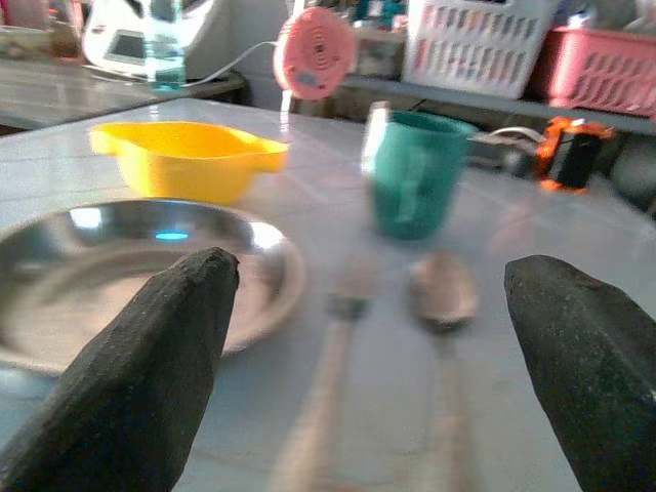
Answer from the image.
<question>What is the depth separation between the surface at (245, 286) and the surface at (555, 99), the farther of the two? (in inches)</question>
<answer>19.0 inches farther.</answer>
<question>So which is further, the blurred fork at (344, 306) or the surface at (548, 405)?</question>
<answer>I'd go with the blurred fork at (344, 306).</answer>
<question>In this image, which is closer: the surface at (72, 54) or the surface at (598, 23)?</question>
<answer>The surface at (598, 23) is closer to the camera.</answer>
